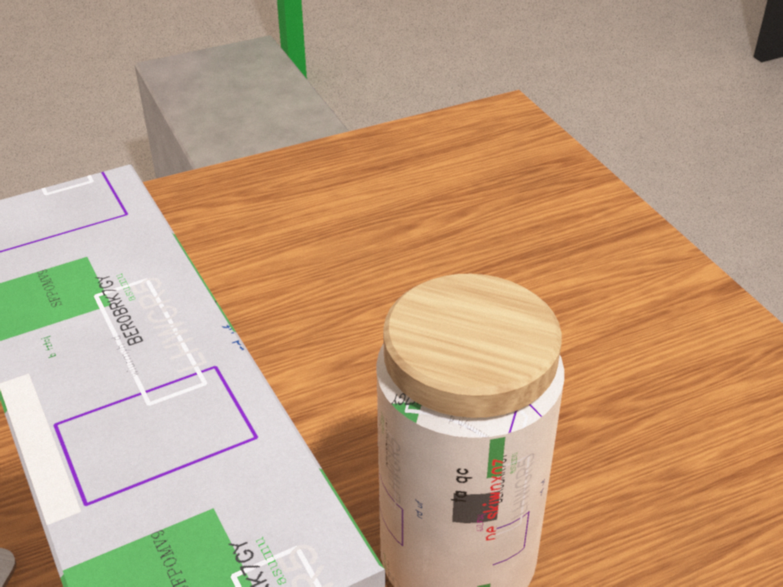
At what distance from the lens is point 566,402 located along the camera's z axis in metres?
0.522

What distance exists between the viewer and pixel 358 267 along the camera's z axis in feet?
1.993

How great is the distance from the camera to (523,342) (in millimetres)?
354

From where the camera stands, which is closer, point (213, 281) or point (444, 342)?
point (444, 342)

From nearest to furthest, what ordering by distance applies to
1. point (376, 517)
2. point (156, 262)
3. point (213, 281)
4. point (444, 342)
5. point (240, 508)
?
point (240, 508) < point (156, 262) < point (444, 342) < point (376, 517) < point (213, 281)

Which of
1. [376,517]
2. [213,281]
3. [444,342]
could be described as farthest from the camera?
[213,281]

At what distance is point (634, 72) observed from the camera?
2674mm

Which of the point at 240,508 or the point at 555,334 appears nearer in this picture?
the point at 240,508

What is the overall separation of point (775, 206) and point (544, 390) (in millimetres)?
2033

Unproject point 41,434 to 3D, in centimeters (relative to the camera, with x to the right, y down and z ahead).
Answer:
(-7.5, 3.0, 21.5)

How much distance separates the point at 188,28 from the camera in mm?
2892

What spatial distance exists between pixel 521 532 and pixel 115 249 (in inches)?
8.21

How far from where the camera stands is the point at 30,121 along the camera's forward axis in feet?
8.215

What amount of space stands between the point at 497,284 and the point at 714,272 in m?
0.271

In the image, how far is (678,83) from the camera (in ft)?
8.628

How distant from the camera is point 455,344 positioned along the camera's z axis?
353mm

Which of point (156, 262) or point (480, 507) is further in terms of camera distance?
point (480, 507)

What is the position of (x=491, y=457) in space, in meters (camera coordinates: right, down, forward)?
(0.035, 0.058, 0.355)

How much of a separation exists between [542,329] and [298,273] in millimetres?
269

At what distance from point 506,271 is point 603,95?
2096 mm

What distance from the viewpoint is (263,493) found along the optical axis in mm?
203

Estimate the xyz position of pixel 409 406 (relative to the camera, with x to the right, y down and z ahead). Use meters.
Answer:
(0.006, 0.040, 0.355)

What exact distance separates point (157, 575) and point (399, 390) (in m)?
0.178
